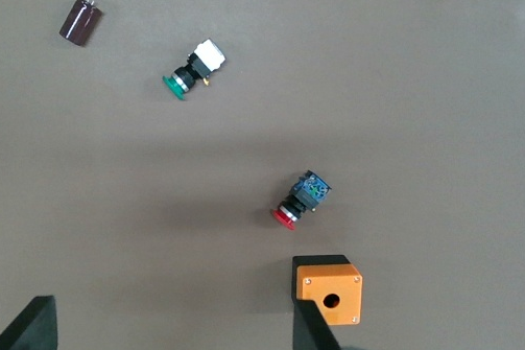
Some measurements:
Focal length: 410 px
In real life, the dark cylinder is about 54 mm long.
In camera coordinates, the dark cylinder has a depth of 486 mm.
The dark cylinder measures 32 mm across.
